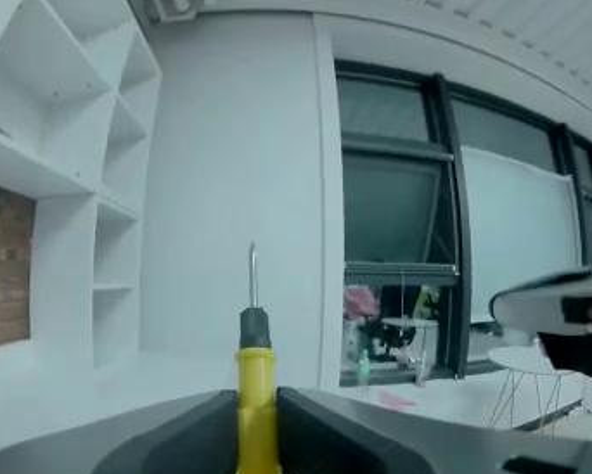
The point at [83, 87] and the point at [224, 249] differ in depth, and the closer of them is the point at [83, 87].
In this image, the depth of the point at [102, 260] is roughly 78.3 cm.
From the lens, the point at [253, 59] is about 134.9 cm away.
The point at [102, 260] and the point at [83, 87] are 57.9 cm apart.
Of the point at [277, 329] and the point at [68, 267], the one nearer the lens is the point at [68, 267].
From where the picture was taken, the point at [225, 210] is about 118.1 cm away.
